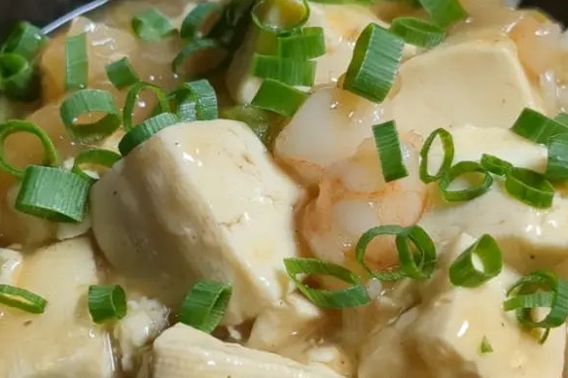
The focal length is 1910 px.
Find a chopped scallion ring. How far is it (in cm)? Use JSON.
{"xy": [326, 293], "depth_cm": 23.9}
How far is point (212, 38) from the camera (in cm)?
28.8
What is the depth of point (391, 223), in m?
0.246
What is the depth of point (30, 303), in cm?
24.4
